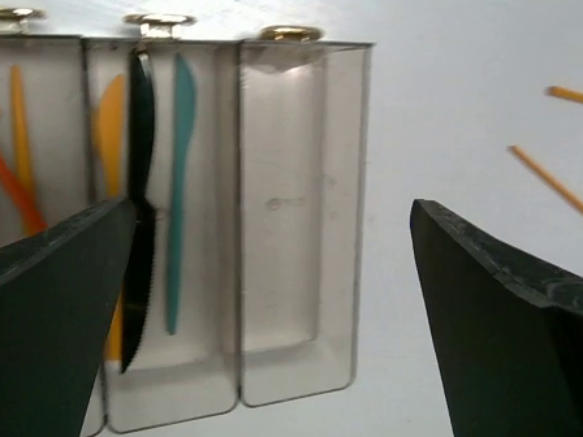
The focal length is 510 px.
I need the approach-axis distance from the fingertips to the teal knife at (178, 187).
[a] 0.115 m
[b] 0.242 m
a
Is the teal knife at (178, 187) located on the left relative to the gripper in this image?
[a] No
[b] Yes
b
